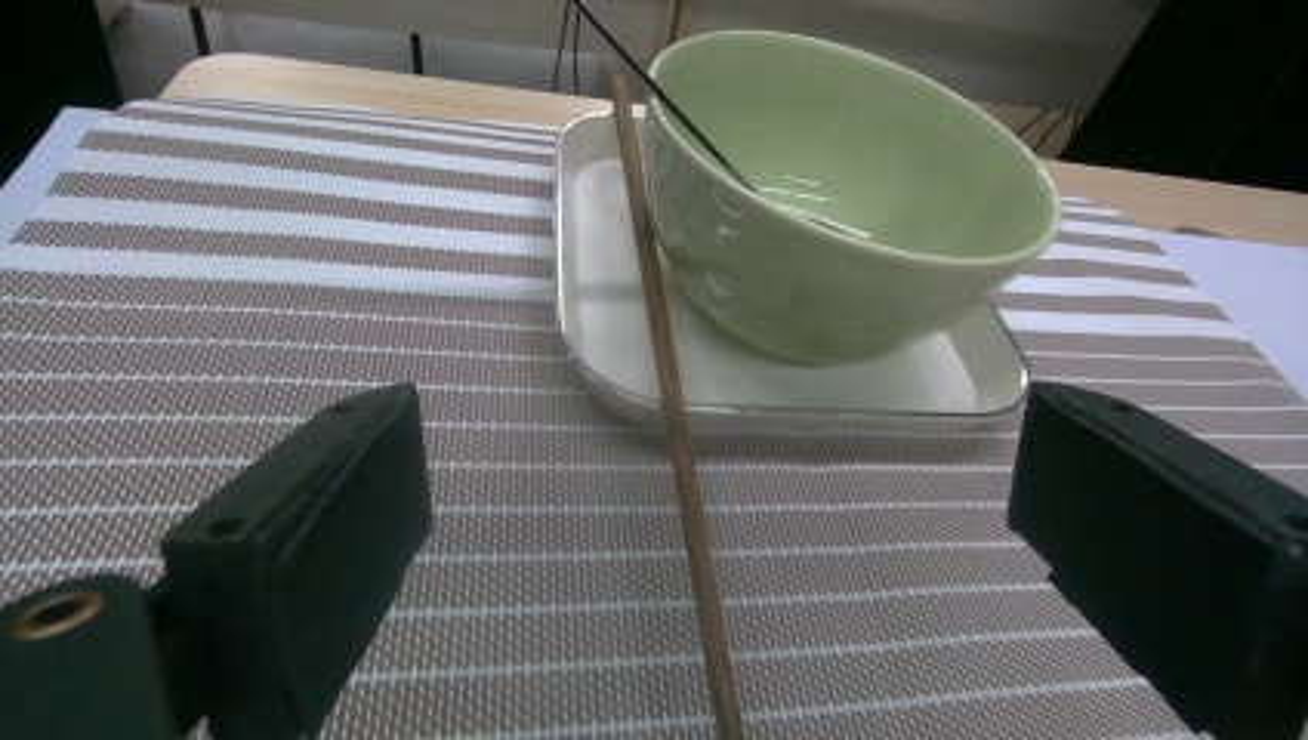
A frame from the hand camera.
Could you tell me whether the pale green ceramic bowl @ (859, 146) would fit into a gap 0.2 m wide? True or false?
True
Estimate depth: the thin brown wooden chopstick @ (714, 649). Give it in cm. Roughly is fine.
15
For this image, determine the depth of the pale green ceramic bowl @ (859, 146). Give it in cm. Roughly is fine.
24
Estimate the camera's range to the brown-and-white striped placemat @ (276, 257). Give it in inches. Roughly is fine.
8
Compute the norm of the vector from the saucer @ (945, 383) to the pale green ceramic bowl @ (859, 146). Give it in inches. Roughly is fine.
4
